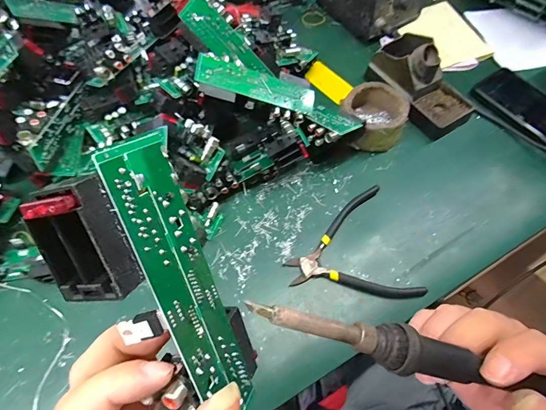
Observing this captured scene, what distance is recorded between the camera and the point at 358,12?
0.536 metres

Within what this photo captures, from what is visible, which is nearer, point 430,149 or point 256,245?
point 256,245

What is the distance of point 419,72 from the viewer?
44.7cm

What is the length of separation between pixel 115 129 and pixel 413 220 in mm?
390

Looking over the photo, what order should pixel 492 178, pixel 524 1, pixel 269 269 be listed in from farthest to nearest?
pixel 524 1, pixel 492 178, pixel 269 269

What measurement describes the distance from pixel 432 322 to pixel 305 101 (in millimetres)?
296

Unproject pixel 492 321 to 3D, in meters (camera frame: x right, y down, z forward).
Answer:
(0.125, 0.067, 0.191)

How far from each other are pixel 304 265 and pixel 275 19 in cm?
38.2

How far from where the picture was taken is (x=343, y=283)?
14.65 inches

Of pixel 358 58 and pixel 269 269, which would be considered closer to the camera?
pixel 269 269

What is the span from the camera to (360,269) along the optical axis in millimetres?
382

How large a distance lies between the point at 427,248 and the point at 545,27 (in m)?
0.453

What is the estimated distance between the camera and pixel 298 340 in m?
0.345

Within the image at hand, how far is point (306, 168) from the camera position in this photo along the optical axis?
44.7 centimetres

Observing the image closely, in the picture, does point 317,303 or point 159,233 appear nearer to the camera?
point 159,233

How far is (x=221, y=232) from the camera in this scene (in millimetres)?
403

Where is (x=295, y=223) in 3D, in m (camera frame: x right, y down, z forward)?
(0.028, 0.022, 0.409)

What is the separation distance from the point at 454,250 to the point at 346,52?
0.375 metres

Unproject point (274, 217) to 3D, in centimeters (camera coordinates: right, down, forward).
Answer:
(0.1, 1.6, 41.2)

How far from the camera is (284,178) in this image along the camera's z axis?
44.0 centimetres

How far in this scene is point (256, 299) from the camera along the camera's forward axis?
36.6cm

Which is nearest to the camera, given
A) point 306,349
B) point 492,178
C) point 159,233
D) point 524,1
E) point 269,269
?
point 159,233

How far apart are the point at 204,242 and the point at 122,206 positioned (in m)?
0.280
